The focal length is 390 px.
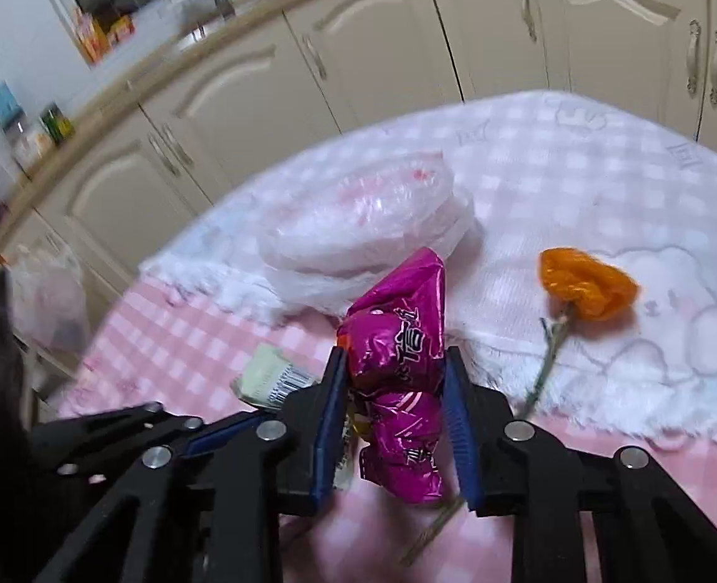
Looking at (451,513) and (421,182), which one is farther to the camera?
(421,182)

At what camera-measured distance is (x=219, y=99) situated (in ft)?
2.843

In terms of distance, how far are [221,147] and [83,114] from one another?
2.693 feet

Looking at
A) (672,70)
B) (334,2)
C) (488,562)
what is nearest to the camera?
(488,562)

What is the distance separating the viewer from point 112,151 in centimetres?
81.8

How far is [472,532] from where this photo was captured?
0.381ft

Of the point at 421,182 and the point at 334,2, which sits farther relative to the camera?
the point at 334,2

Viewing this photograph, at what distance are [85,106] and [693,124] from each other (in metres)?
1.883

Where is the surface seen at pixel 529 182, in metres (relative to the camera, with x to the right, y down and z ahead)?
(0.096, -0.060, 0.196)

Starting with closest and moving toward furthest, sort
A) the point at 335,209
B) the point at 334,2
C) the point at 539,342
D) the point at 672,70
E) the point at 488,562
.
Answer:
1. the point at 488,562
2. the point at 539,342
3. the point at 335,209
4. the point at 672,70
5. the point at 334,2

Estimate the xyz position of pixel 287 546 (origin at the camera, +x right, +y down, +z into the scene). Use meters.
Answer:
(-0.033, 0.109, 0.137)

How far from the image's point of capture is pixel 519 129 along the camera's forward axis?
22.5 cm

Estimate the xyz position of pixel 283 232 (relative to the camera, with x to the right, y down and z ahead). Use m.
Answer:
(-0.037, -0.029, 0.186)

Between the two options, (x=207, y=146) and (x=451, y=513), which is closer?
(x=451, y=513)

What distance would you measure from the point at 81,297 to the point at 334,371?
3.806 feet

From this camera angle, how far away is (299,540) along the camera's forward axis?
13.8 centimetres

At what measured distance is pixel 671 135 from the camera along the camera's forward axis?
6.69 inches

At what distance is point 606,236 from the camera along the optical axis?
157mm

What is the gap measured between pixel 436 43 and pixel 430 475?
120.9 cm

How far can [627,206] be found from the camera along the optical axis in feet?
0.527

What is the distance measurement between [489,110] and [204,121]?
871 mm

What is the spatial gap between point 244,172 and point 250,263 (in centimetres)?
87.8

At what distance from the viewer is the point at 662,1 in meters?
0.337
